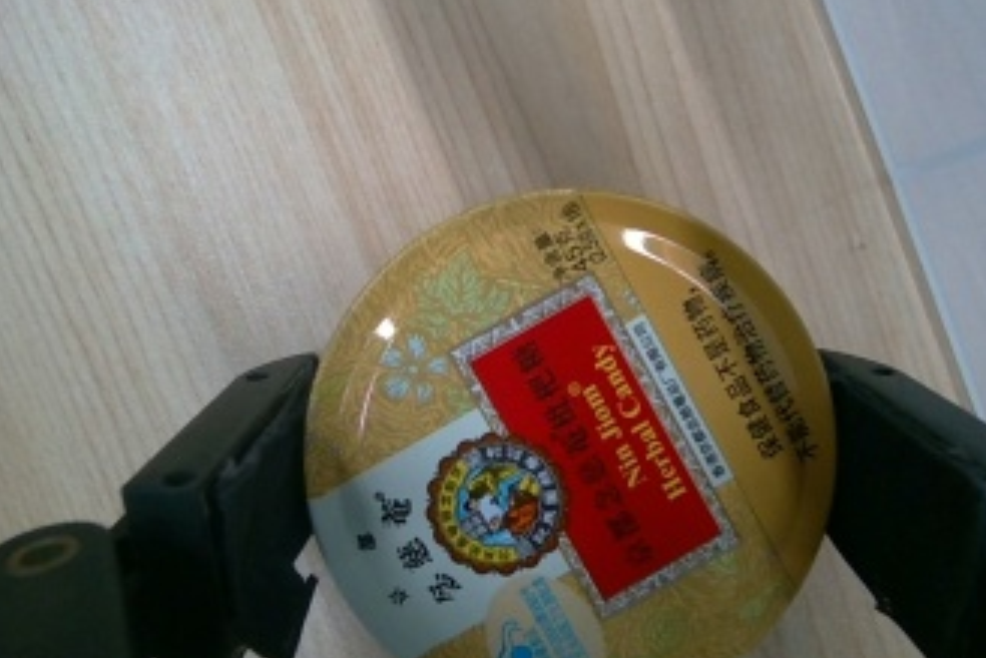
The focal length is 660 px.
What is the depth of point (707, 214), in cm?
10.9
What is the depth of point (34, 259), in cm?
10.5
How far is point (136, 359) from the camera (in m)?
0.106
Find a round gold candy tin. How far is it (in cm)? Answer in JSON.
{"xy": [572, 464], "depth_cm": 8.5}
